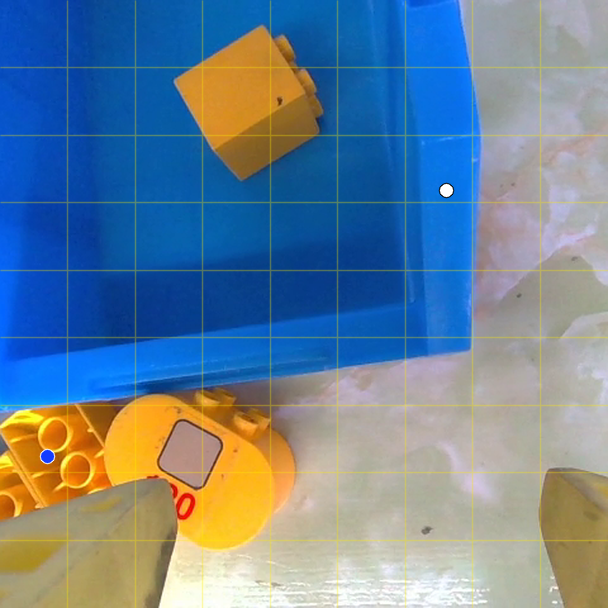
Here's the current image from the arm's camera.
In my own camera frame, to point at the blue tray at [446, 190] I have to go up.
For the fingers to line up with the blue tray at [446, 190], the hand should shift 1.6 centimeters to the right.
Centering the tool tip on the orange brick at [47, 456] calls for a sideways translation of 11.7 centimeters to the left.
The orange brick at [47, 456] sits 18.7 centimeters from the camera.
